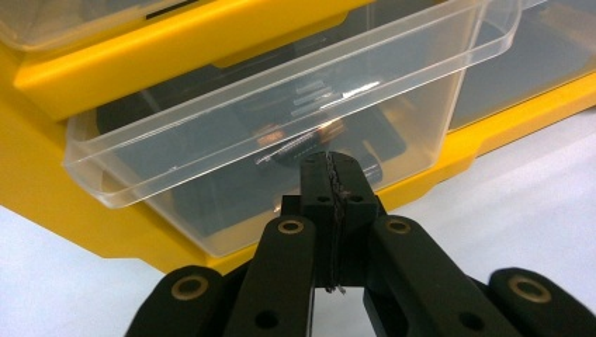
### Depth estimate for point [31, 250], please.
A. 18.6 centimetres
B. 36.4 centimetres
A

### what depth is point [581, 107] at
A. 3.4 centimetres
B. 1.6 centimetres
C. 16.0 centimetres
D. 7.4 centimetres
C

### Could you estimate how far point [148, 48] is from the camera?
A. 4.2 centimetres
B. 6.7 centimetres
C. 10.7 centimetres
B

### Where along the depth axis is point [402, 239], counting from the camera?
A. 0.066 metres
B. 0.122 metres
A

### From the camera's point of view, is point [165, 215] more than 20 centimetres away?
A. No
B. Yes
A

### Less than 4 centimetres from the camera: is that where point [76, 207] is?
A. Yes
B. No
B

